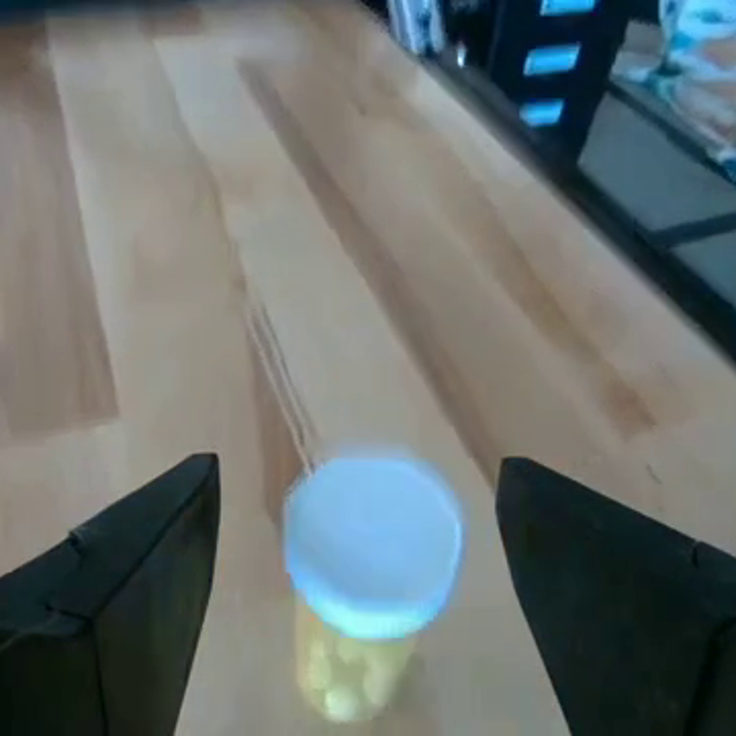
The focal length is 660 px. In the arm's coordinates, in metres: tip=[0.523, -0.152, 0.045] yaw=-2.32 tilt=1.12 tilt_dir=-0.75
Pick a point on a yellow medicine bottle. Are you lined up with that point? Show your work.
Yellow medicine bottle: at (366, 563)
Going straight down, the gripper lands at: (372, 489)
Gap right in the picture ≈ -0.003 m
Gap up in the picture ≈ -0.016 m
Picture right, in the arm's axes = (cos(yaw), sin(yaw)) = (cos(-2.32), sin(-2.32)) = (-0.681, -0.732)
Picture up, in the arm's axes = (-sin(yaw), cos(yaw)) = (0.732, -0.681)
Move = gap right * picture right + gap up * picture up = -0.003 * (-0.681, -0.732) + (-0.016) * (0.732, -0.681) = (-0.010, 0.013) m
New position = tip + move = (0.523, -0.152) + (-0.010, 0.013) = (0.513, -0.139) m
Length of the move = sqrt((-0.010)^2 + 0.013^2) = 0.016 m
Lined up (within 0.02 m)? 0.016 < 0.02, so yes
